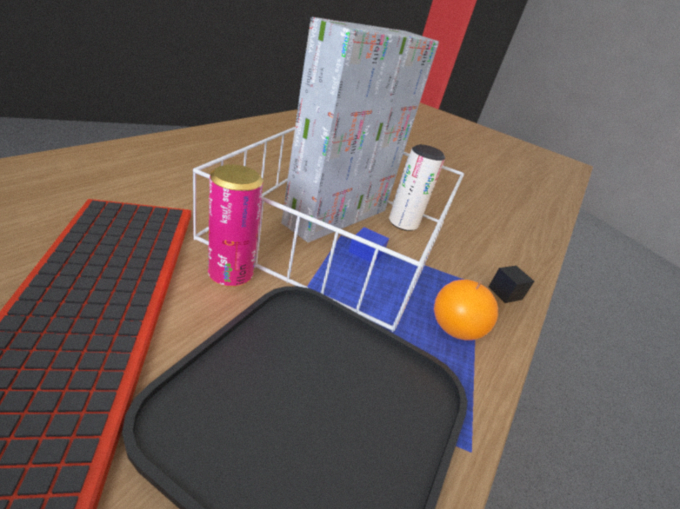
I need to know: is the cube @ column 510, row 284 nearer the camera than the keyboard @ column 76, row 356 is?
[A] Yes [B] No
B
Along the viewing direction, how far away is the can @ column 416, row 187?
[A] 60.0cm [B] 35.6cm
A
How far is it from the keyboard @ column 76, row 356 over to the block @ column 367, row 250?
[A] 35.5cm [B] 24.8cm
A
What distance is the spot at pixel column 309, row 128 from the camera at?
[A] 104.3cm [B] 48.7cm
B
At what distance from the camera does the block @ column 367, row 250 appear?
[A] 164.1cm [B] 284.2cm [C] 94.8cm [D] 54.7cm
D
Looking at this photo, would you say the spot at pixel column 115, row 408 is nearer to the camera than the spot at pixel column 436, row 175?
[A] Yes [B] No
A
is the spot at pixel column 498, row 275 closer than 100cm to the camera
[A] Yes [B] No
A
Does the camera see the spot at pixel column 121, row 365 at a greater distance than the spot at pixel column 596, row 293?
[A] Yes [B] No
B
